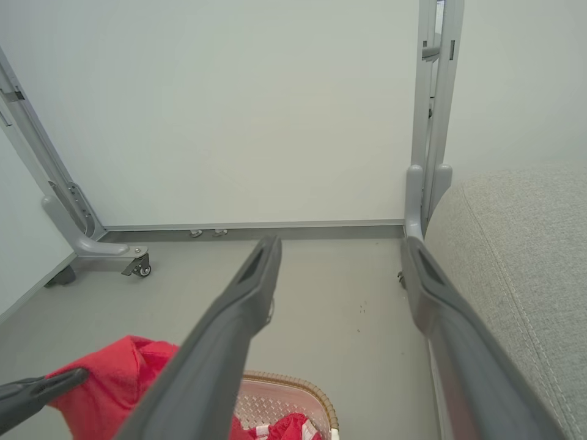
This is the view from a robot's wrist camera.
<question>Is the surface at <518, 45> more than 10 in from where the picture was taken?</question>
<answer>yes</answer>
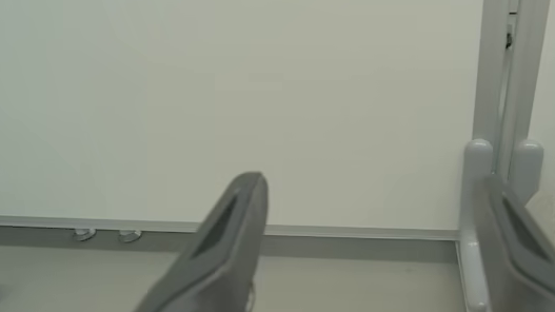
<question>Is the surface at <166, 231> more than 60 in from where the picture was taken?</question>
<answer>no</answer>
